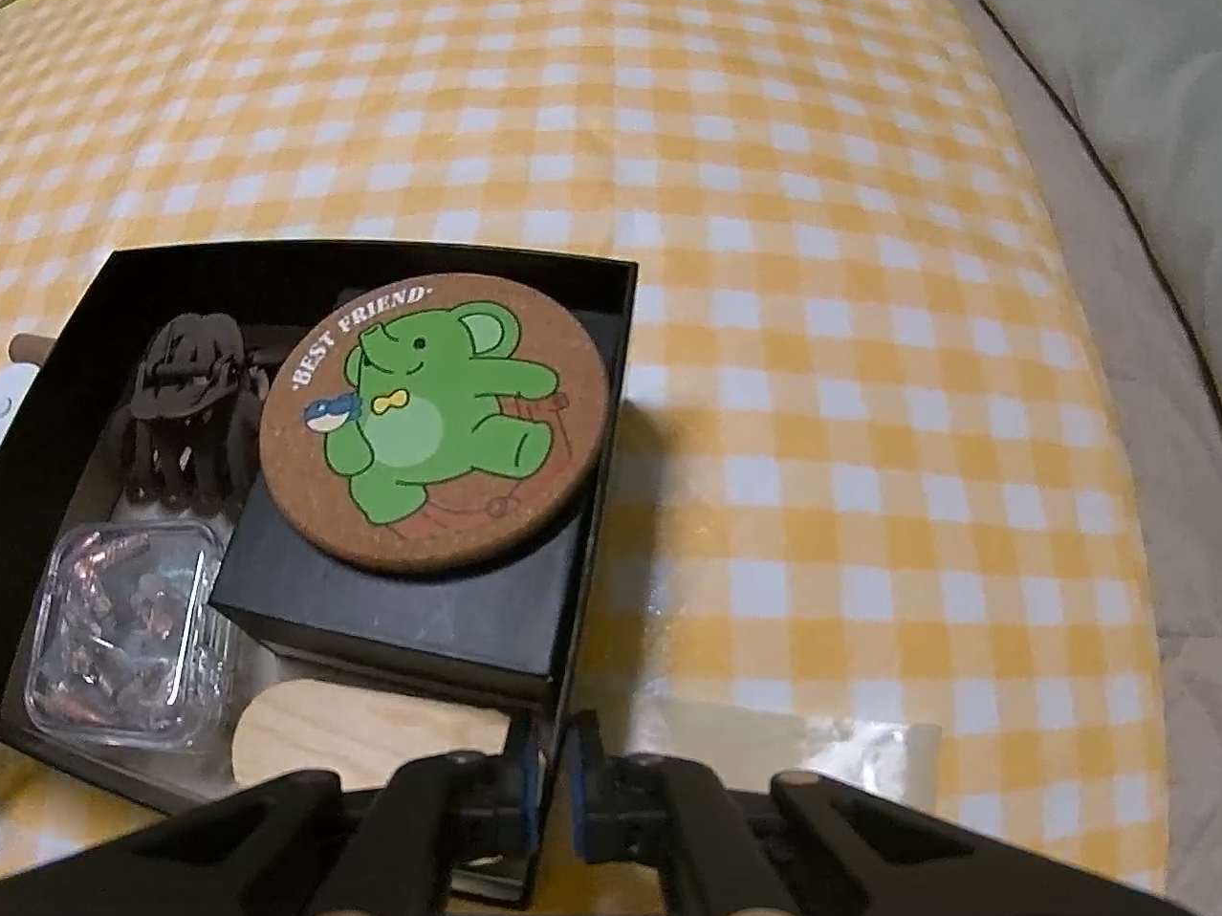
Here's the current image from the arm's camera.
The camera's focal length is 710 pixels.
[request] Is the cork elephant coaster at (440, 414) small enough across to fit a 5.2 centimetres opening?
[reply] No
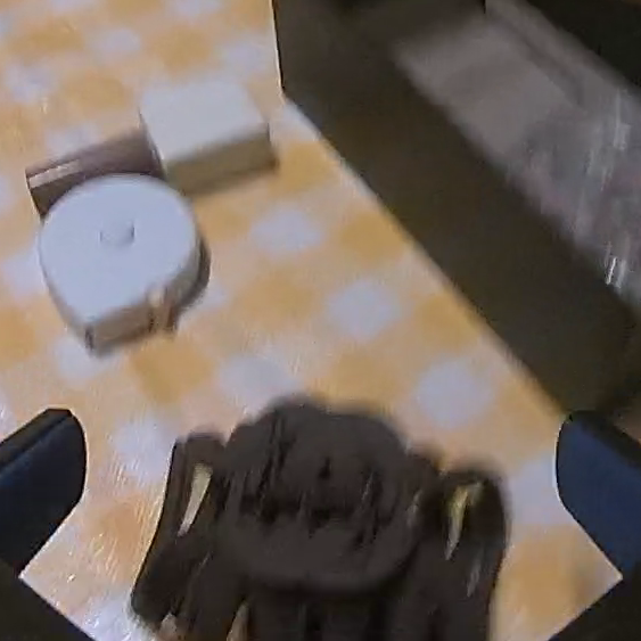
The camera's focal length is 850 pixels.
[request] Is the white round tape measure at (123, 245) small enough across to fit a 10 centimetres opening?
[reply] Yes
